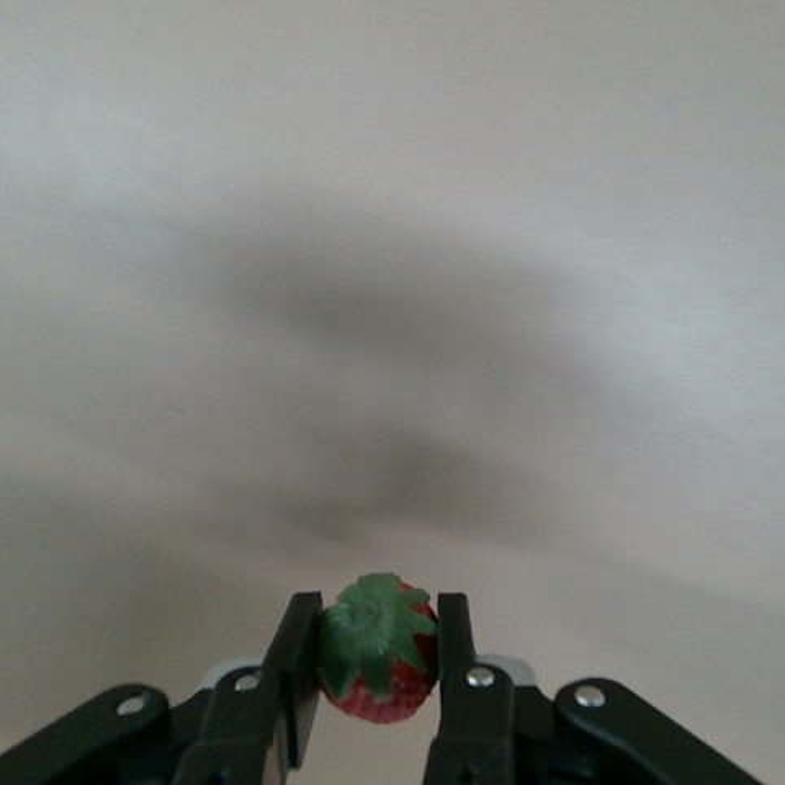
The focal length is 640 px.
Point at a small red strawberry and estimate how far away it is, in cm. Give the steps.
Pixel: (378, 645)
Opposite edges: (377, 574), (377, 722)
Apparent size = 722 - 574 = 148 px
Real size ~ 3.3 cm
Distance from the camera = focal length * real size / apparent size = 640 * 3.3 / 148 = 14.3 cm
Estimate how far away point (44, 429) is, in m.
0.271
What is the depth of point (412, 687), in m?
0.138
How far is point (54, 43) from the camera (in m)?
0.247
